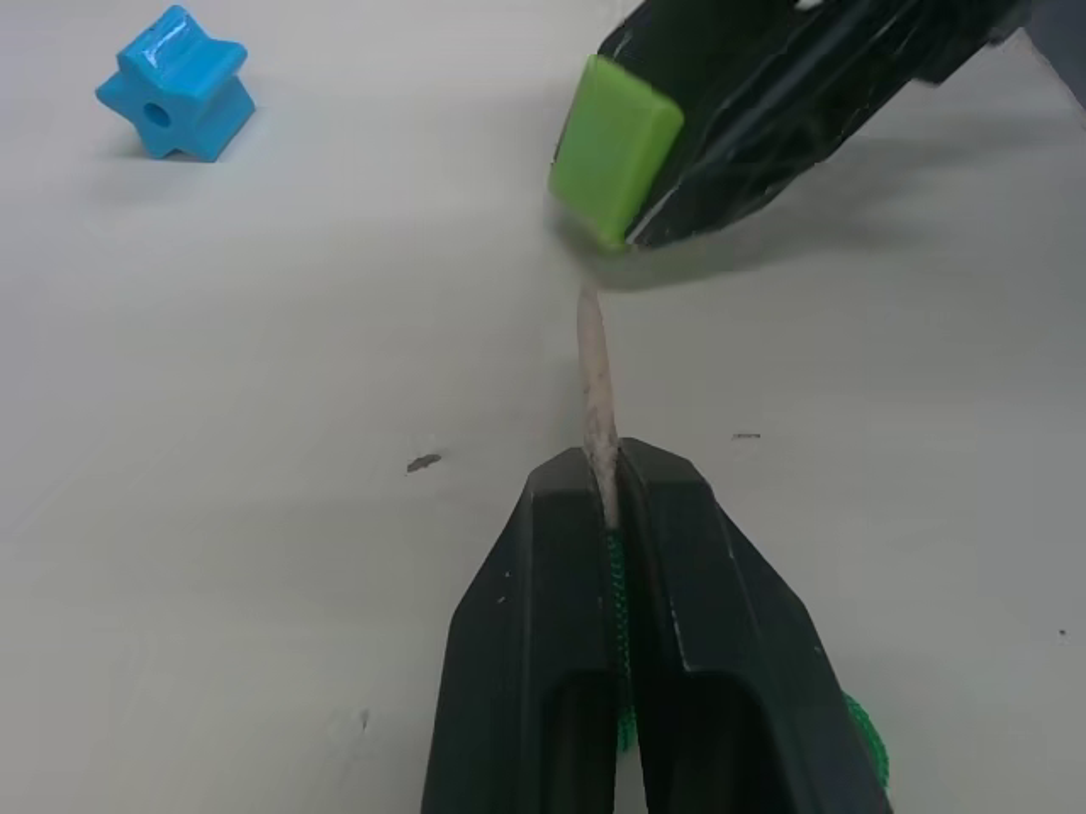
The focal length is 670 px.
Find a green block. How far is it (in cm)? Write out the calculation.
Position in the image: (620, 134)
Opposite edges: (575, 214), (641, 80)
Size in the image = √((641 - 575)² + (214 - 80)²) = 149 px
Real size ≈ 3.1 cm
Distance = focal length · real size / size in the image = 670 · 3.1 / 149 = 13.9 cm
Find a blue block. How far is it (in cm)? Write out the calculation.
Position in the image: (179, 89)
Opposite edges: (140, 133), (231, 42)
Size in the image = √((231 - 140)² + (133 - 42)²) = 129 px
Real size ≈ 3.7 cm
Distance = focal length · real size / size in the image = 670 · 3.7 / 129 = 19.2 cm
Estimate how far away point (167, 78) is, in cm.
17.5
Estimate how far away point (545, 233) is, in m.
0.162
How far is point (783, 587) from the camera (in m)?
0.067
